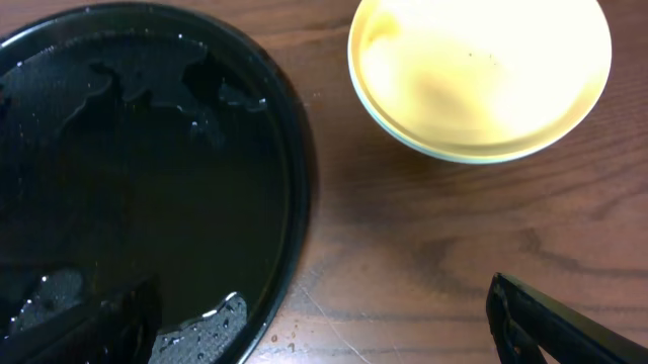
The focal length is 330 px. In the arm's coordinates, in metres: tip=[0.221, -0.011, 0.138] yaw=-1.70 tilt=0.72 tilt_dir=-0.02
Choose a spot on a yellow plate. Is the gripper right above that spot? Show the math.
Yellow plate: at (480, 72)
Spot straight below the gripper: (341, 286)
Gap right in the image ~ 0.112 m
Gap up in the image ~ 0.161 m
Image right, in the arm's axes = (cos(yaw), sin(yaw)) = (cos(-1.70), sin(-1.70)) = (-0.129, -0.992)
Image up, in the arm's axes = (-sin(yaw), cos(yaw)) = (0.992, -0.129)
Move = gap right * image right + gap up * image up = 0.112 * (-0.129, -0.992) + 0.161 * (0.992, -0.129) = (0.145, -0.132) m
Goal = tip + move = (0.221, -0.011) + (0.145, -0.132) = (0.366, -0.143) m
Distance to move = sqrt(0.145**2 + (-0.132)**2) = 0.196 m
Lined up (within 0.02 m)? 0.196 >= 0.02, so no
